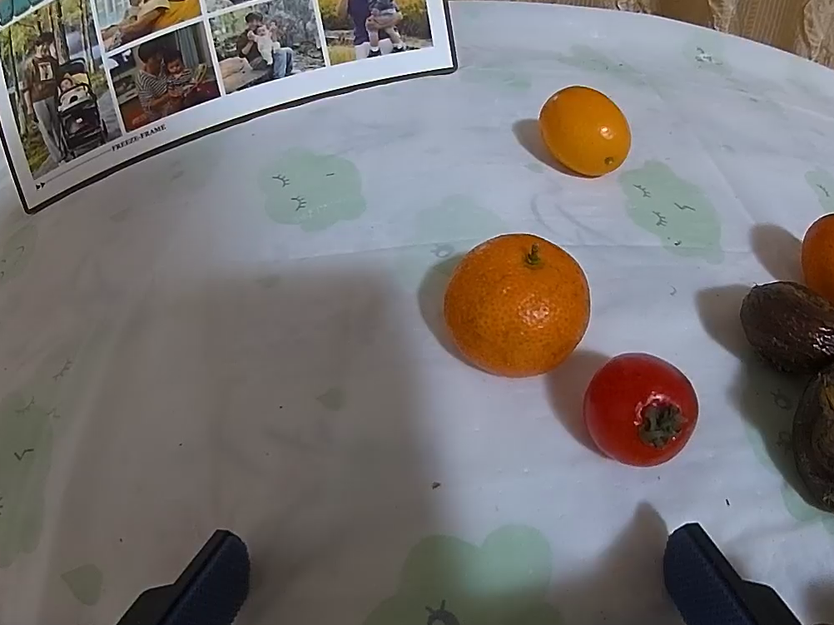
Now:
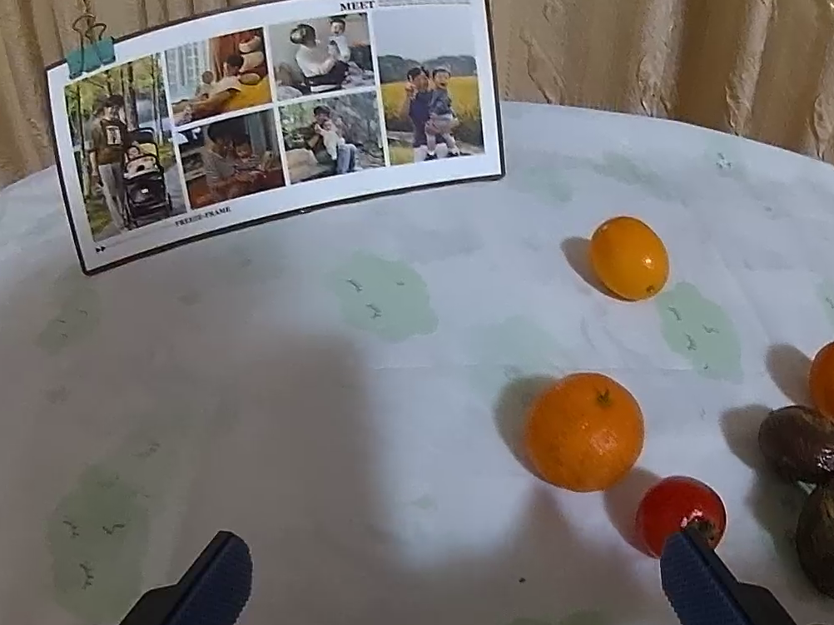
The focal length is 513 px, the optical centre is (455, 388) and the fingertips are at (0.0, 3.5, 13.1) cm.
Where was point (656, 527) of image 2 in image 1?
[606, 416]
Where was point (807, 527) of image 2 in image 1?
[806, 424]
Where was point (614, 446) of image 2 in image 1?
[547, 315]
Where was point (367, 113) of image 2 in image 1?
[303, 15]
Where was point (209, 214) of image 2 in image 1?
[144, 134]
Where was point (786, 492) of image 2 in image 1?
[778, 384]
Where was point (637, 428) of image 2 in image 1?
[580, 295]
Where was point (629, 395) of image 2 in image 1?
[568, 257]
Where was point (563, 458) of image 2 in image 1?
[482, 331]
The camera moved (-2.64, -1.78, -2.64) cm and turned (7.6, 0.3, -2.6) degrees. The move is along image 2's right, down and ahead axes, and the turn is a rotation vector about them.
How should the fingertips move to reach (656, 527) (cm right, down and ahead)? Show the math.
Match in image 1: (606, 416)
Lens distortion: too large to triangulate
Depth by eye ≈ 14.1 cm
Right of the camera ≈ 6.0 cm
Down from the camera ≈ 4.2 cm
Offset = (right, down, depth) - fingertips = (6.0, 4.2, 14.1) - (0.0, 3.5, 13.1) = (6.0, 0.7, 1.0) cm
Between the fingers? no
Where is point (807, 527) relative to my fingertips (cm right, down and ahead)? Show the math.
Match in image 1: (806, 424)
Lens distortion: too large to triangulate
Depth by eye ≈ 13.9 cm
Right of the camera ≈ 11.9 cm
Down from the camera ≈ 4.7 cm
Offset = (right, down, depth) - fingertips = (11.9, 4.7, 13.9) - (0.0, 3.5, 13.1) = (11.9, 1.2, 0.8) cm
Between the fingers? no
